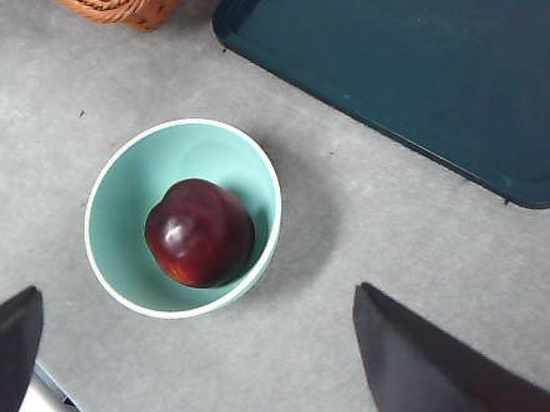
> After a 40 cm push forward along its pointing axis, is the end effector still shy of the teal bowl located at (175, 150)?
no
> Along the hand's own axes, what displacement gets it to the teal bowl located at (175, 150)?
1.5 cm left, 5.3 cm down, 24.7 cm forward
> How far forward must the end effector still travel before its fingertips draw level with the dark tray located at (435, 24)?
around 28.4 cm
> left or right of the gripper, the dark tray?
right
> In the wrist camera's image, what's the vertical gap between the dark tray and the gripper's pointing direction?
2.3 cm up
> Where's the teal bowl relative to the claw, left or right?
left
